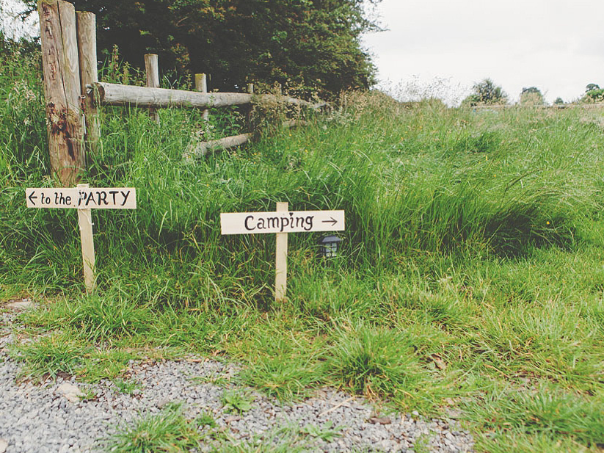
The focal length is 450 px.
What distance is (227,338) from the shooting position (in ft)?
8.85

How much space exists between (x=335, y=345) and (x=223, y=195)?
1.37m

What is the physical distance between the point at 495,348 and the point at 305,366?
3.67 feet

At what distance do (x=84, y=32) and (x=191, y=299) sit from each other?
7.58 feet

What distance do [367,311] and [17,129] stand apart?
128 inches

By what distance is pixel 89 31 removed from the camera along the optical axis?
358cm

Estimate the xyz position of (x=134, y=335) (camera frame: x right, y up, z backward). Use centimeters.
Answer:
(-103, -67, -277)

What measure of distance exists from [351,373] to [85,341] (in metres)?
1.57

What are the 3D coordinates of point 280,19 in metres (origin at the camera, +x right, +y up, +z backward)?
(-0.48, 4.67, -10.18)

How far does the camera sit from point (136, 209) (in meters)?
3.30

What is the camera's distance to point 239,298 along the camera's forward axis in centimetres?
305

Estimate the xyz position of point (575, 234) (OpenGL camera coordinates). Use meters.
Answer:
(2.51, -0.07, -4.16)

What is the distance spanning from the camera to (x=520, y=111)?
28.7 feet

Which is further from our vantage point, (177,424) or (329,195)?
(329,195)

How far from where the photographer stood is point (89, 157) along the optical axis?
3.64 m

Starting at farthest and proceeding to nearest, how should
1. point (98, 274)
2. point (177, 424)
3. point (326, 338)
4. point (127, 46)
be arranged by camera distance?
point (127, 46) → point (98, 274) → point (326, 338) → point (177, 424)

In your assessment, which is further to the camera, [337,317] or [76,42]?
[76,42]

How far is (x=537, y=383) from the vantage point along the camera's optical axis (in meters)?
2.32

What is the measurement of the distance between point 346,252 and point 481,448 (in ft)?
5.85

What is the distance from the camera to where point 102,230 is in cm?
339

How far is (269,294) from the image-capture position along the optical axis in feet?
10.3

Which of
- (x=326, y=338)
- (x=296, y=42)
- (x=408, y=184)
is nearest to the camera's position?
(x=326, y=338)

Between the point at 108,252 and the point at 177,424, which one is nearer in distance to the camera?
the point at 177,424
